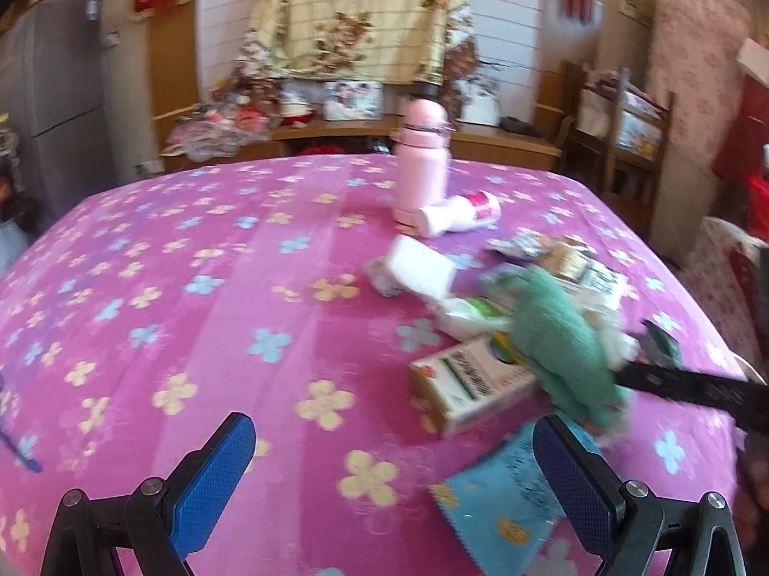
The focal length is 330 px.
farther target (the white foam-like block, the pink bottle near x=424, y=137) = pink bottle
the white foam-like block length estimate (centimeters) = 6.4
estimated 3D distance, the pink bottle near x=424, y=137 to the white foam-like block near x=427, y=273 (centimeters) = 19.2
